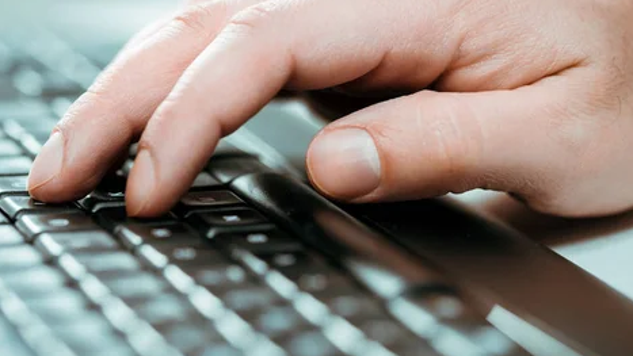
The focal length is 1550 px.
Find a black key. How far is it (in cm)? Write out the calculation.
Pixel: (260, 241)
Edges: (217, 238), (302, 245)
Size in the image = sqrt((302 - 217)^2 + (245 - 238)^2) = 85 px
Physical size: about 1.9 cm
Distance = focal length * physical size / size in the image = 1550 * 1.9 / 85 = 34.6 cm
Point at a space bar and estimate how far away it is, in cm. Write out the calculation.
Pixel: (336, 234)
Edges: (239, 178), (445, 286)
Size in the image = sqrt((445 - 239)^2 + (286 - 178)^2) = 233 px
Physical size: about 5.1 cm
Distance = focal length * physical size / size in the image = 1550 * 5.1 / 233 = 33.9 cm
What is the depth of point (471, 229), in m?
0.36
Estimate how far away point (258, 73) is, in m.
0.38
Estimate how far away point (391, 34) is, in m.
0.39
